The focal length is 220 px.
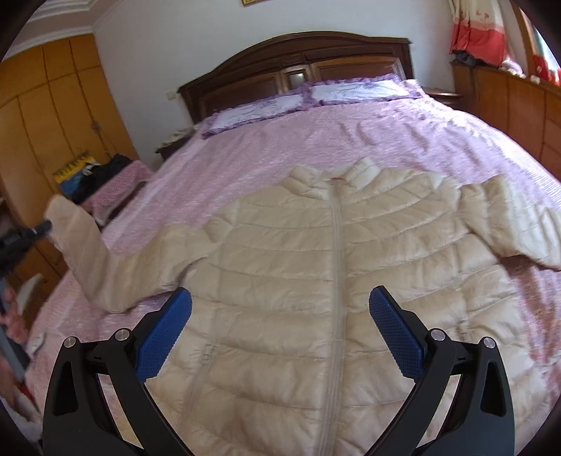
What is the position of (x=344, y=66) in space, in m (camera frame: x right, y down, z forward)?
(0.512, -1.272, 1.276)

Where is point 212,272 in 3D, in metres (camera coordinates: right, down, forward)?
(-0.088, 0.058, 0.278)

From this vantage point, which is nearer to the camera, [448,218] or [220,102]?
[448,218]

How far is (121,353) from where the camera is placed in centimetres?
5.0

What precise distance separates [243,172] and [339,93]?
1.035 meters

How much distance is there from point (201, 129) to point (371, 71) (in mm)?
1404

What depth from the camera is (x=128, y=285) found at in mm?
308

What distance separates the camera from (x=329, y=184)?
0.375m

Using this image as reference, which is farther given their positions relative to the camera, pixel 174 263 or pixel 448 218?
pixel 174 263

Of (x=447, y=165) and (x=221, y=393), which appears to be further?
(x=447, y=165)

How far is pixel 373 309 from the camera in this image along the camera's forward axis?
0.333ft

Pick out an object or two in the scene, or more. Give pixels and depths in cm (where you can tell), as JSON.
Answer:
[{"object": "cream quilted puffer jacket", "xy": [316, 267], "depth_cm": 24.3}, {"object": "lifted sleeve", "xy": [77, 239]}]

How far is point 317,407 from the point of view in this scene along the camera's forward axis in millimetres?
120

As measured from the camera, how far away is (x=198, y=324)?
219 mm

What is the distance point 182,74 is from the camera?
147.7 cm

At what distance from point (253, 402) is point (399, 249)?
0.708 ft

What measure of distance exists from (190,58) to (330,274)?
2.132 m

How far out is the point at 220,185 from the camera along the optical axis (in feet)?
1.820
